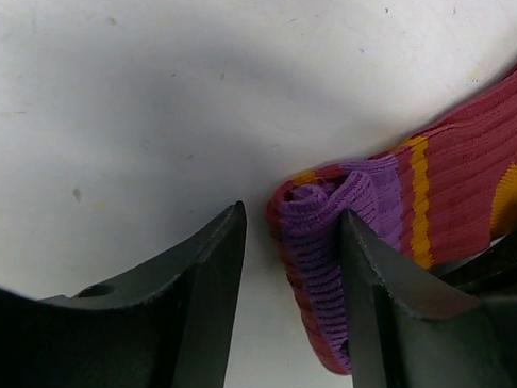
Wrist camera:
(1) If the end effector travels 100 mm straight along where it's pointed, does it stop short of the striped sock at pixel (x=481, y=151)?
Solution: Nope
(2) Operator check: the striped sock at pixel (x=481, y=151) left or right of TCP?
Solution: Right
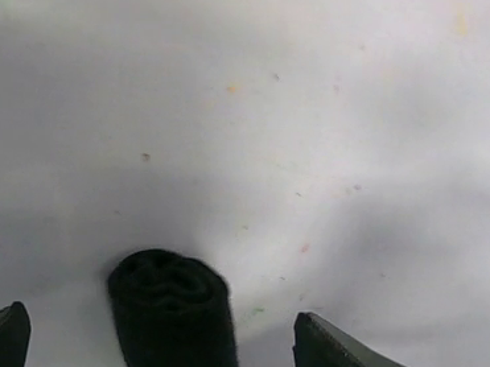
(3) If the end effector travels 40 mm straight along where it's pointed, does it stop short of the sock at pixel (x=172, y=335)?
Solution: Nope
